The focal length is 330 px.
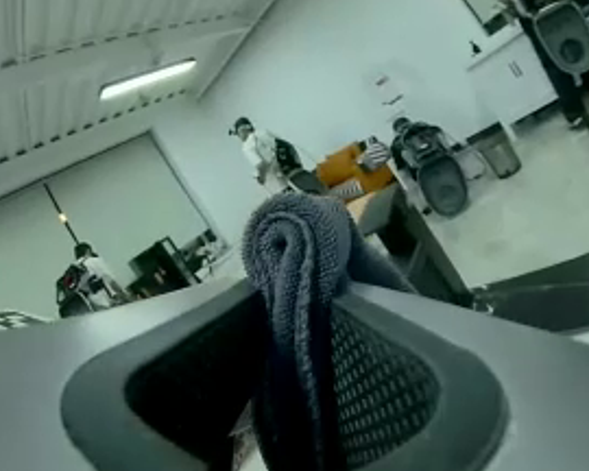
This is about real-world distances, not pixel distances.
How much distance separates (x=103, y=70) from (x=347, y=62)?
2.803 metres

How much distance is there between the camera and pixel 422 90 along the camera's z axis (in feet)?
10.288

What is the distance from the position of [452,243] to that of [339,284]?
2.157 metres

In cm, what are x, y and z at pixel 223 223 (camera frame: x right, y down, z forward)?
(-108.6, -15.9, 511.2)

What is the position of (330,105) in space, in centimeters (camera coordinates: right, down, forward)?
(46.3, -158.8, 386.6)

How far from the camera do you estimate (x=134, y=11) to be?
2307mm

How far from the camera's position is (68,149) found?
385.3cm

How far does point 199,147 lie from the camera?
4.964m

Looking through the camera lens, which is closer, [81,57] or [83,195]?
[81,57]

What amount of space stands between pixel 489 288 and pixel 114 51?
338.5 centimetres

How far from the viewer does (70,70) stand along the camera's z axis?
90.94 inches

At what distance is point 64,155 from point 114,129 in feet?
2.663

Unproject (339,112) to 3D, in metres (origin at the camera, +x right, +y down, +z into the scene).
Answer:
(0.567, -1.490, 3.845)

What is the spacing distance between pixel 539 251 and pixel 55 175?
5.077m

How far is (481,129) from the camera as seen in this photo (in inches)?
120.29

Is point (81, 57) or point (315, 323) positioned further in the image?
point (81, 57)

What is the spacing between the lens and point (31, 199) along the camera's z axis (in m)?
3.698

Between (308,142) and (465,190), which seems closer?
(465,190)

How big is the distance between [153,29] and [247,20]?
132.1 cm

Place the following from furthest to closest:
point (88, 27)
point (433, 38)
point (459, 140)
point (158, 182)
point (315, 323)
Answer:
point (158, 182) → point (459, 140) → point (433, 38) → point (88, 27) → point (315, 323)

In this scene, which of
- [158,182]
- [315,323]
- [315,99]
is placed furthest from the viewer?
[158,182]

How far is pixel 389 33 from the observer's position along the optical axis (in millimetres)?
2945

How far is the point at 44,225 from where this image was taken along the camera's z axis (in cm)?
379.4
